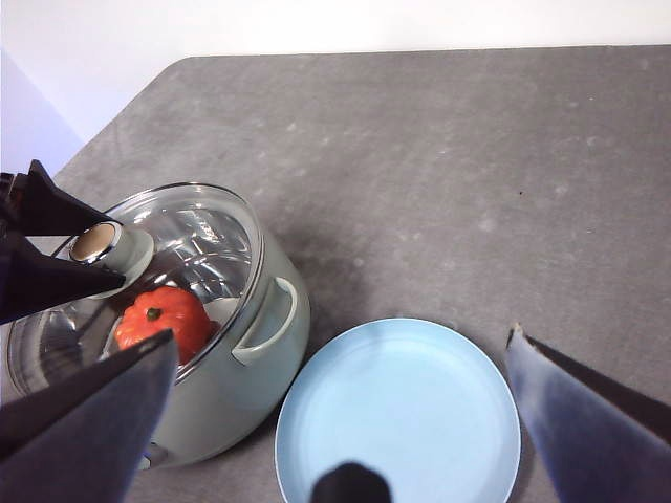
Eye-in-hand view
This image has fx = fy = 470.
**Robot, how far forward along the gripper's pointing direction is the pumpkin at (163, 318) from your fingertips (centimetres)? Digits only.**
24.9

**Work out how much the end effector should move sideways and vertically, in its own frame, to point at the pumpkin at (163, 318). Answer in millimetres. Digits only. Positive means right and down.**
(-157, 132)

